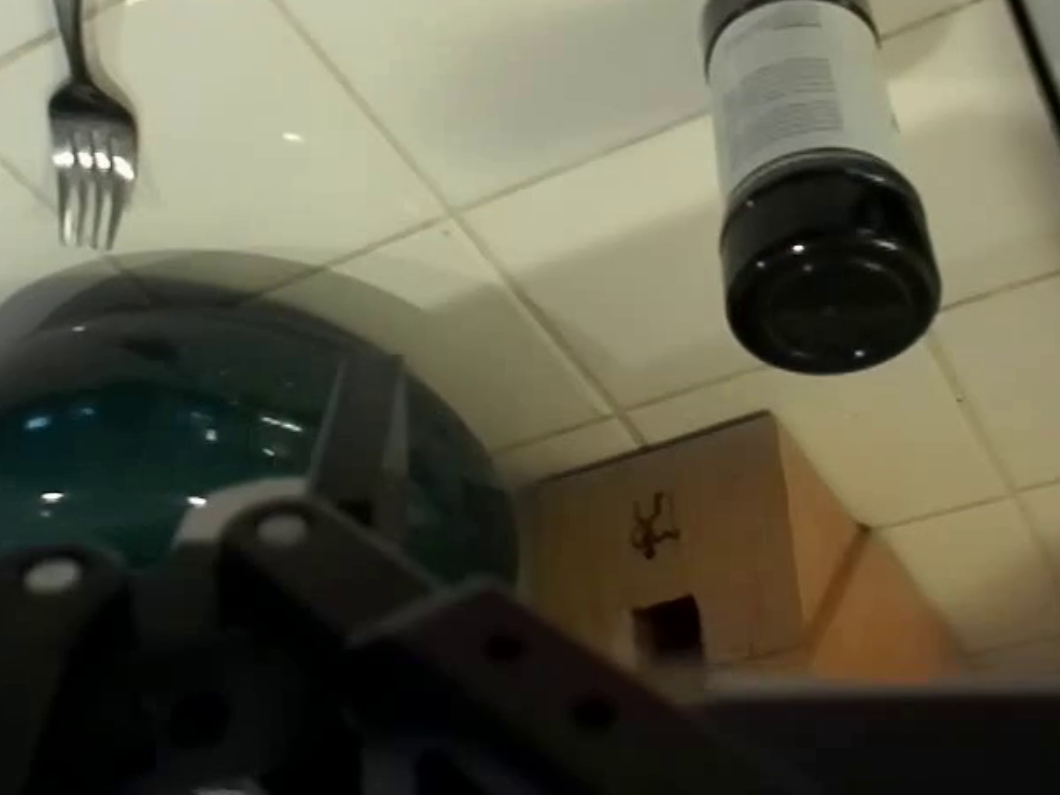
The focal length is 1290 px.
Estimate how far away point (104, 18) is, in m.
0.36
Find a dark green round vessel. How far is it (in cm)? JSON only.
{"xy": [136, 409], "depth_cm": 38.9}
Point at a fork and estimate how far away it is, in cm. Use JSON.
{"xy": [90, 120], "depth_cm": 37.6}
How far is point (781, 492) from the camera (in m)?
0.44
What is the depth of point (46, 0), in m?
0.36
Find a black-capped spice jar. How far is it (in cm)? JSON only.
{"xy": [823, 243], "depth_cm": 25.9}
